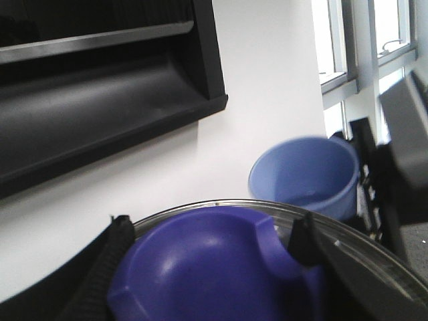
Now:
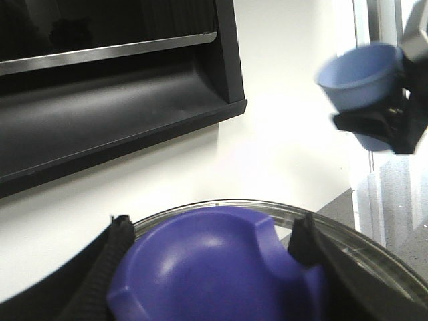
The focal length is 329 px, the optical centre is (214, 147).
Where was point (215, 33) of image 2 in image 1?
[191, 22]
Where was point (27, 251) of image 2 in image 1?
out of view
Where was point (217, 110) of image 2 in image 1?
[196, 107]
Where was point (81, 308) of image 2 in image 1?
on the gripper
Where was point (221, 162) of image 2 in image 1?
[202, 161]
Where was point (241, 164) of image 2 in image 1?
[223, 162]
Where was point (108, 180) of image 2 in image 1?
[79, 189]
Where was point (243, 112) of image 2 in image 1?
[223, 108]
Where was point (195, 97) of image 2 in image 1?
[172, 93]
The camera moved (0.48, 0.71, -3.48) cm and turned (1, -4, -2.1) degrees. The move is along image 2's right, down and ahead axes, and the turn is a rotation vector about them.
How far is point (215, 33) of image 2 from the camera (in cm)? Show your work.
In image 1: (191, 22)
Lens distortion: small
With the camera's turn undone = (191, 22) rotated by (-1, 4, 2.1) degrees = (219, 28)
Shift in y = 28 − 33 = -5 px, too small to triangulate
Estimated depth ≈ 46.5 cm
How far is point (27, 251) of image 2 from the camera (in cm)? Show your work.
In image 1: out of view, so can't triangulate
Estimated depth ≈ 41.0 cm
